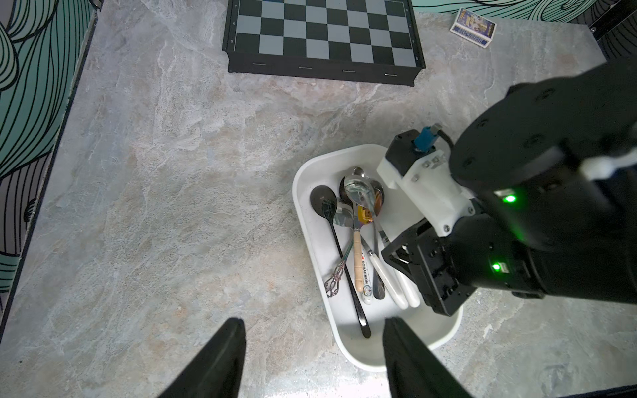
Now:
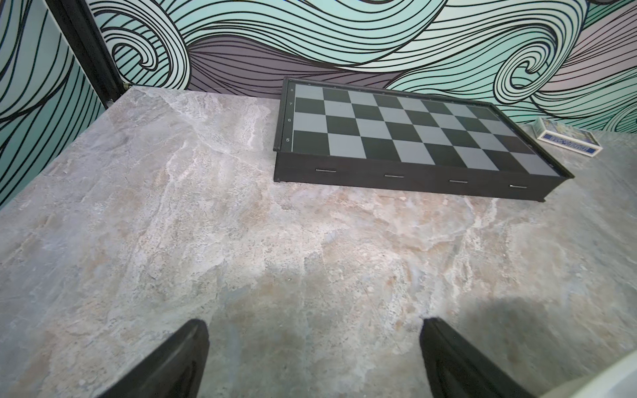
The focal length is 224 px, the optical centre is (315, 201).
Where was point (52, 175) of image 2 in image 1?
[91, 69]
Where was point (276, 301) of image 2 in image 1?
[229, 137]
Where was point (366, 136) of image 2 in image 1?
[288, 36]
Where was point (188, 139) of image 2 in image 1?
[167, 39]
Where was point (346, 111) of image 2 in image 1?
[278, 11]
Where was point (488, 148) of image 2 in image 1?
[376, 44]
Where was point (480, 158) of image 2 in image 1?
[365, 53]
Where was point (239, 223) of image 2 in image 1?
[208, 99]
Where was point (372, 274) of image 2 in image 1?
[281, 127]
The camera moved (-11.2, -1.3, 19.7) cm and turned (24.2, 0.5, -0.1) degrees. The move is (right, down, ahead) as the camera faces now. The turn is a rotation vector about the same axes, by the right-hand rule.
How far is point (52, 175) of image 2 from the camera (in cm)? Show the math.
Same point in image 1: (91, 69)
Lens distortion: small, but non-square pixels can throw off triangulation
Depth ≈ 22.8 cm
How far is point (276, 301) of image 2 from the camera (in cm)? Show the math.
Same point in image 1: (229, 137)
Lens distortion: small, but non-square pixels can throw off triangulation
Depth ≈ 17.4 cm
